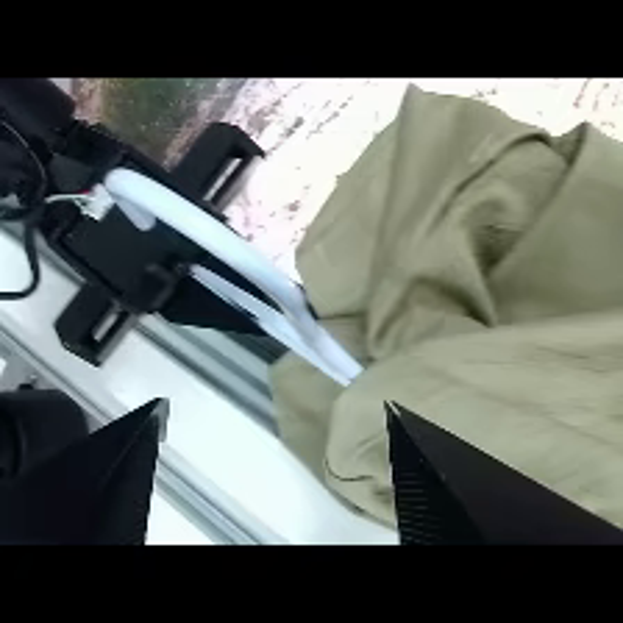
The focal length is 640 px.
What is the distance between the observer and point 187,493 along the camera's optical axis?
545 mm

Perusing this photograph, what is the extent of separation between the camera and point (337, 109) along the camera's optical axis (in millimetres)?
492

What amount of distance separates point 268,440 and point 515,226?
0.24 meters

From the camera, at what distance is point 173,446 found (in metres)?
0.55

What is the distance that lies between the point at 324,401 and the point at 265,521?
11.0 cm

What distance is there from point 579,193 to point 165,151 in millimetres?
347

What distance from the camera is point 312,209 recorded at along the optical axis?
19.65 inches

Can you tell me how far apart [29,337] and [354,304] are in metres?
0.35

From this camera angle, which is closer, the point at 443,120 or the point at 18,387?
the point at 443,120

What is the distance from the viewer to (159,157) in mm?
574

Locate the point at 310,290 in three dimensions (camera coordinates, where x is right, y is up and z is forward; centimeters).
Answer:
(3.1, 4.2, 48.8)

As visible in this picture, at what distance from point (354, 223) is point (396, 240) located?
4.3cm

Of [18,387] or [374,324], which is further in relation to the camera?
[18,387]

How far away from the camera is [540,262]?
39.9 centimetres

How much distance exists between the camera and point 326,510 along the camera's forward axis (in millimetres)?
485

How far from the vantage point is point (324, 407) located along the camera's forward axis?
19.06 inches

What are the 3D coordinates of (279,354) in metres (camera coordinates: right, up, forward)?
(0.008, -0.007, 0.510)

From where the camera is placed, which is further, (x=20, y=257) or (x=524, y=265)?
(x=20, y=257)

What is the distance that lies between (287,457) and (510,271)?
0.22 m

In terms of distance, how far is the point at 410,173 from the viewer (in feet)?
1.44

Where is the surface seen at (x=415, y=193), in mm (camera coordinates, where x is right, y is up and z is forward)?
(99, 103, 432)
